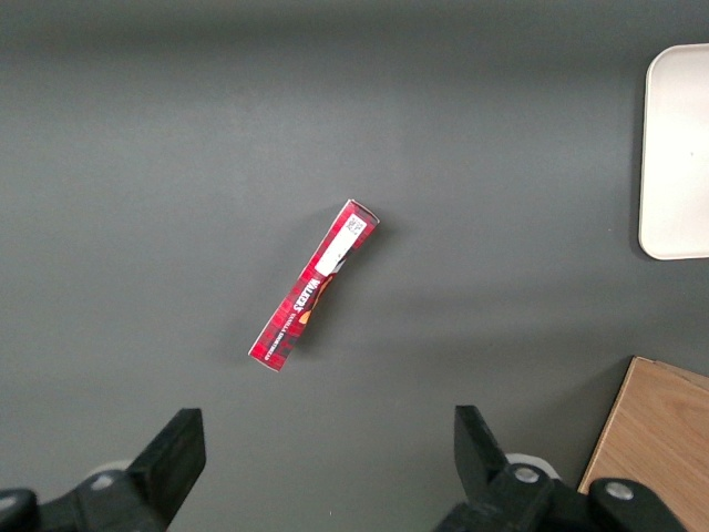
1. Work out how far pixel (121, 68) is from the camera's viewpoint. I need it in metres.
Estimated at 0.519 m.
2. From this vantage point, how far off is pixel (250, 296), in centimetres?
It's 56.4 cm away.
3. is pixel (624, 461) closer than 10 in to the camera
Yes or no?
No
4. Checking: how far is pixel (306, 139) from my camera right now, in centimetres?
Somewhere near 53.5 cm.
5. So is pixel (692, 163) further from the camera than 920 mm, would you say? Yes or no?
No
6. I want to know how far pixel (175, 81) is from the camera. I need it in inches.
20.6 in from the camera.
